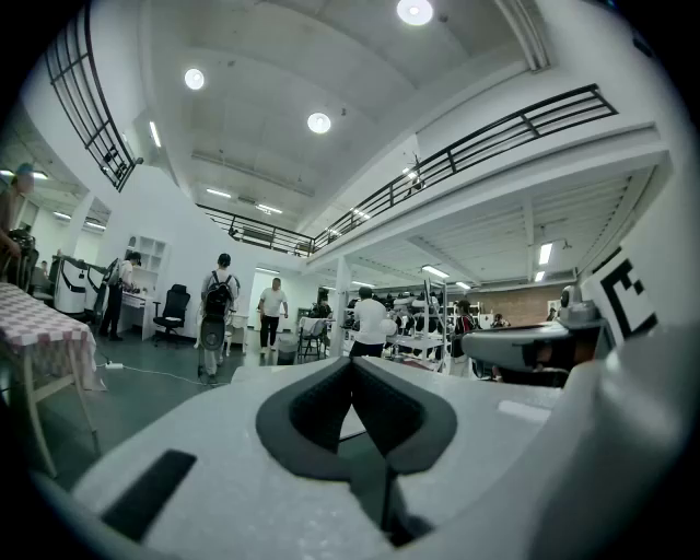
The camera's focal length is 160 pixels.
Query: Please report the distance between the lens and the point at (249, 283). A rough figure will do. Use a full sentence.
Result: In camera coordinates, the point at (249, 283) has a depth of 11 feet.
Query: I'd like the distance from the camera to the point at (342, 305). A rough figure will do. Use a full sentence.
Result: In camera coordinates, the point at (342, 305) has a depth of 12 feet.
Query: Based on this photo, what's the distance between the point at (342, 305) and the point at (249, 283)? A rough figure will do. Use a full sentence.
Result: The 3D distance between the point at (342, 305) and the point at (249, 283) comes to 7 feet.
